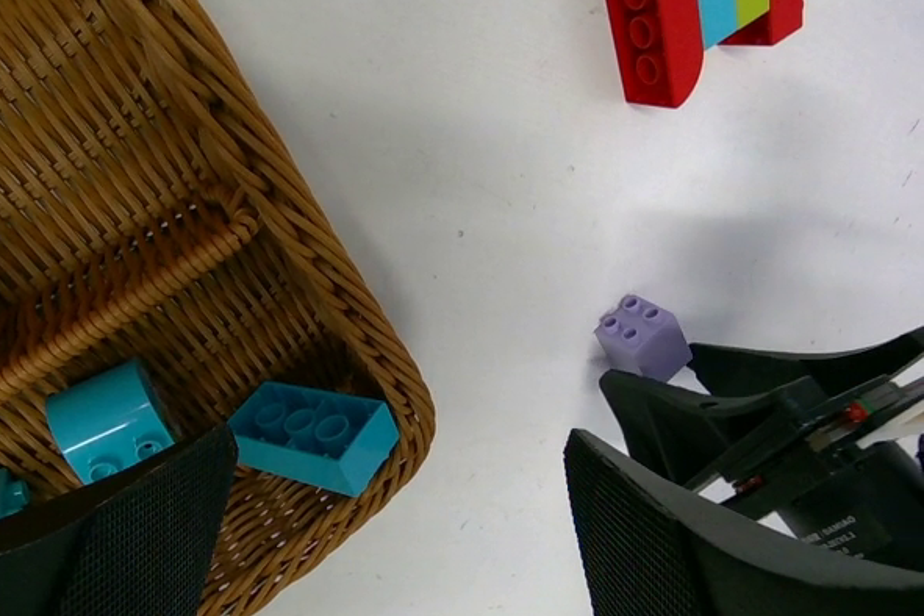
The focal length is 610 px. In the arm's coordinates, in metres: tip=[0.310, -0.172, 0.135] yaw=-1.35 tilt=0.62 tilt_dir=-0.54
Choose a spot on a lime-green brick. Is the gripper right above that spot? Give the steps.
Lime-green brick: pixel (748, 14)
Going straight down, the gripper lands at: (279, 292)
Gap right in the picture: about 0.202 m
Gap up in the picture: about 0.105 m
Picture right, in the arm's axes = (cos(yaw), sin(yaw)) = (cos(-1.35), sin(-1.35)) = (0.219, -0.976)
Picture up, in the arm's axes = (-sin(yaw), cos(yaw)) = (0.976, 0.219)
Move = gap right * picture right + gap up * picture up = 0.202 * (0.219, -0.976) + 0.105 * (0.976, 0.219) = (0.147, -0.174) m
Goal = tip + move = (0.310, -0.172) + (0.147, -0.174) = (0.457, -0.346) m
Length of the move = sqrt(0.147^2 + (-0.174)^2) = 0.228 m
Lined up (within 0.02 m)? 0.228 >= 0.02, so no
